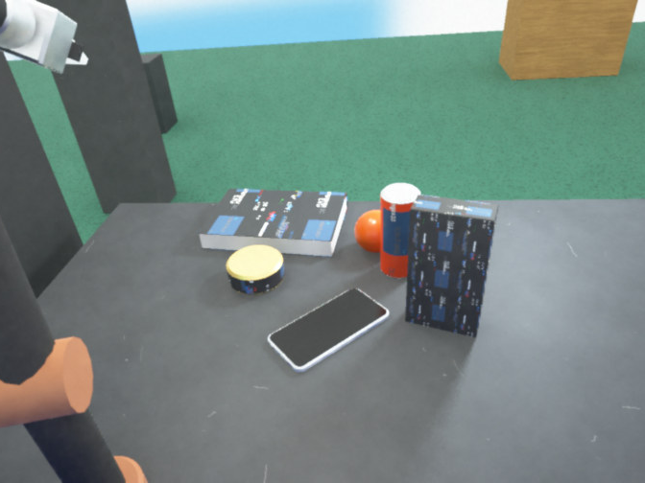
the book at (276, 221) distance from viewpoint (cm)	81.3
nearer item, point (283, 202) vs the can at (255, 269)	can at (255, 269)
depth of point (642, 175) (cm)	219.6
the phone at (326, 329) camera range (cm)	63.2
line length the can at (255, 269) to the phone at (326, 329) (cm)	14.4
